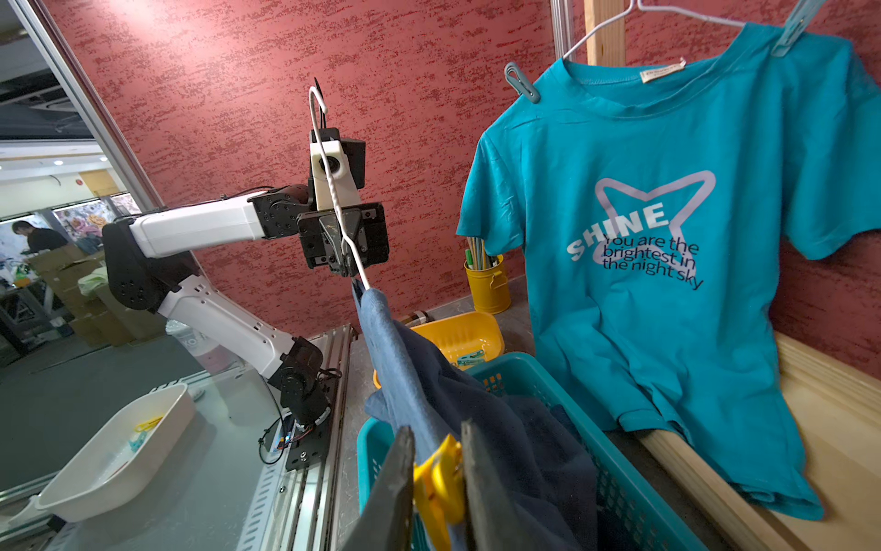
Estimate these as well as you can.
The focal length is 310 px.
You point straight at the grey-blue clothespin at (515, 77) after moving 102 mm right and 117 mm up.
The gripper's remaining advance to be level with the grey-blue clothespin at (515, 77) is 407 mm.
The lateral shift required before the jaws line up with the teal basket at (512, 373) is 111 mm right.
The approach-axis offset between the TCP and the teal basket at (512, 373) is 281 mm.
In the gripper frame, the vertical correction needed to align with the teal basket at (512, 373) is 242 mm down.
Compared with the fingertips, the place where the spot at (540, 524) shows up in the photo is lower.
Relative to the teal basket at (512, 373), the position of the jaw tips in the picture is lower.
